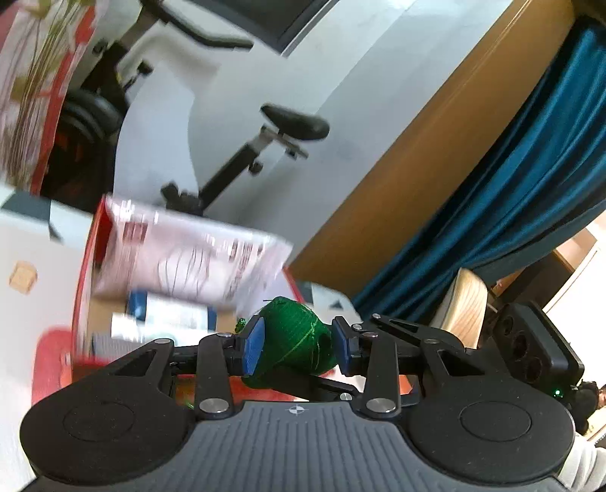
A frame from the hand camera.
Work out how much farther pixel 104,59 lies from the camera than the red box @ 81,284 does. Measure in centimeters. Round it. Format: JSON
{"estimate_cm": 30}
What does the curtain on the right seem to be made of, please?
Blue-green fabric
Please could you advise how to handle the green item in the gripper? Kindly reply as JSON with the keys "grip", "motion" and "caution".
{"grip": "gentle but secure, with a jaw on each side", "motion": "lift clear of the box's edges before moving sideways", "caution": "avoid squeezing hard, as it looks soft and could be crushed"}
How far does pixel 201,119 lie from the point of view of this shot (centimeters)? Round it. Format: JSON
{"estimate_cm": 99}
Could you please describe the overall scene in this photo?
A black gripper is holding a shiny green item near an open box on a pale table, and the box contains a clear-and-pink plastic package along with other small items. Behind the table there is an exercise bike against a pale wall. A blue-green curtain hangs on the right beside a broad brown panel.
what's the real distance the red box @ 81,284 to pixel 201,119
Measure in centimeters. Round it. Format: JSON
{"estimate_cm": 97}
